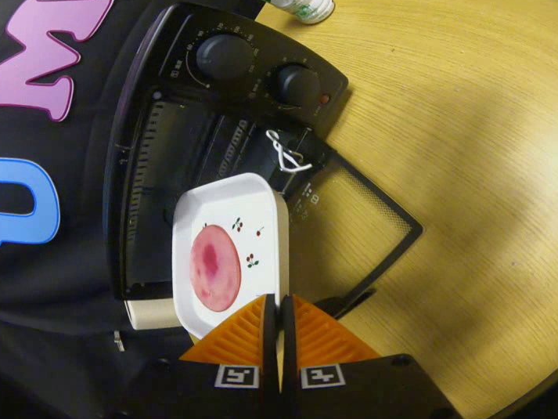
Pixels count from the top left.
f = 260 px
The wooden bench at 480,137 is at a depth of 5.6 inches.
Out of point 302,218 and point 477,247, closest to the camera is point 477,247.
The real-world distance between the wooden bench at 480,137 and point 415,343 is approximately 8.2 inches.
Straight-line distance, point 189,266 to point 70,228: 23.7 inches.
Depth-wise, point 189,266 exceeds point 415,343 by 2.4 inches.
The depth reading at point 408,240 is 7.5 inches.
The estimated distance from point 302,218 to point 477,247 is 7.1 inches.
